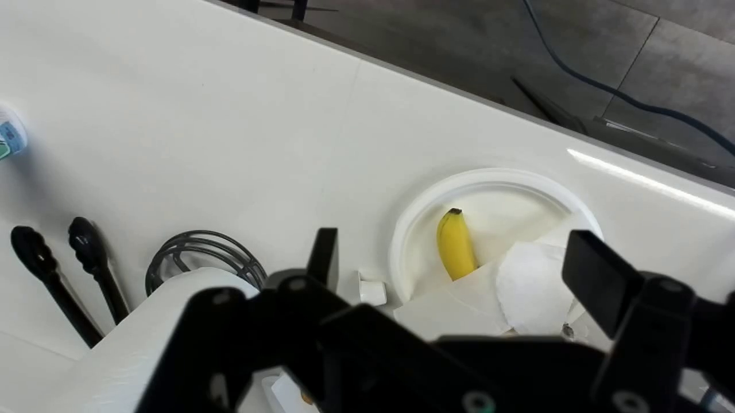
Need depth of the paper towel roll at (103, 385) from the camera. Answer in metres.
0.365
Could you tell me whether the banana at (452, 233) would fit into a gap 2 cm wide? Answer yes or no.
no
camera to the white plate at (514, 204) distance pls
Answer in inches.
17.4
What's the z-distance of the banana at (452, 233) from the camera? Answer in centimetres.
44.1
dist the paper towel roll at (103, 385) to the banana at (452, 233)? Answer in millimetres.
350
